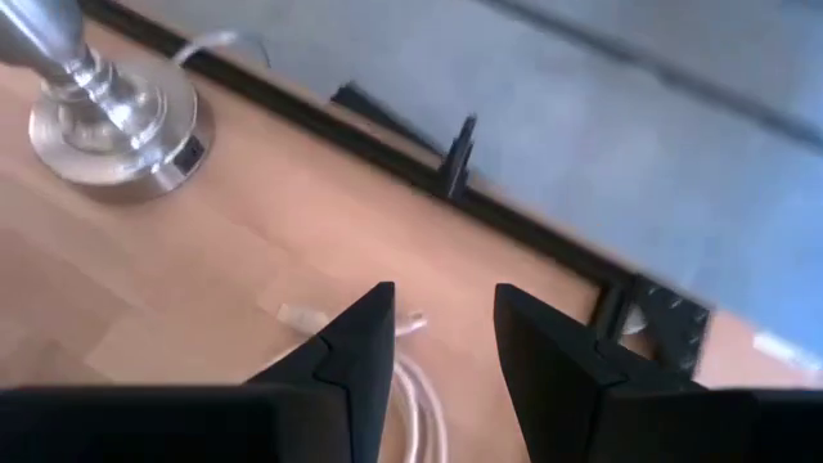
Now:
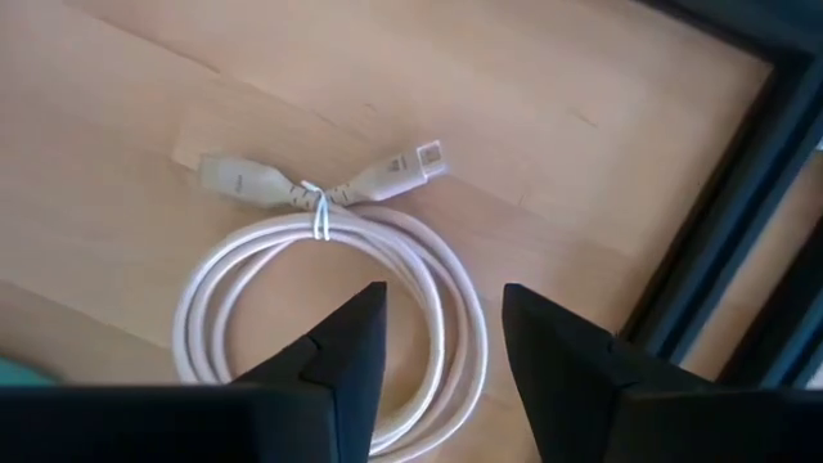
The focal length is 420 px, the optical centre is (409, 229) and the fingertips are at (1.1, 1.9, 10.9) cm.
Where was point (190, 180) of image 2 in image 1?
[267, 319]
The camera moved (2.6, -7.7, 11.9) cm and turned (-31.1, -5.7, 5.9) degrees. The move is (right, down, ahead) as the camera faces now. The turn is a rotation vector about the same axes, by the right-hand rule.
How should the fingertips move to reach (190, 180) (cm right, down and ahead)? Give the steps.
Match in image 1: (267, 319)
Lens distortion: small
Corrected for the turn = (267, 319) rotated by (31.1, 5.7, -5.9) degrees = (308, 98)
Parallax in x = 308 − 190 = 118 px
Pixels from centre = 308 − 409 = -101 px
Depth = (focal length × move right − pixels from centre × move ahead) / parallax = (420 × 2.6 − (-101) × 11.9) / 118 = (1092 − (-1201.9)) / 118 = 2293.9 / 118 = 19.4 cm
Right of the camera = (x − centre x) × depth / focal length = (190 − 409) × 19.4 / 420 = -10.1 cm
Down from the camera = (y − centre y) × depth / focal length = (180 − 229) × 19.4 / 420 = -2.3 cm
From the fingertips = (right, down, depth) − fingertips = (-10.1, -2.3, 19.4) − (1.1, 1.9, 10.9) = (-11.2, -4.2, 8.5) cm
Between the fingers? no
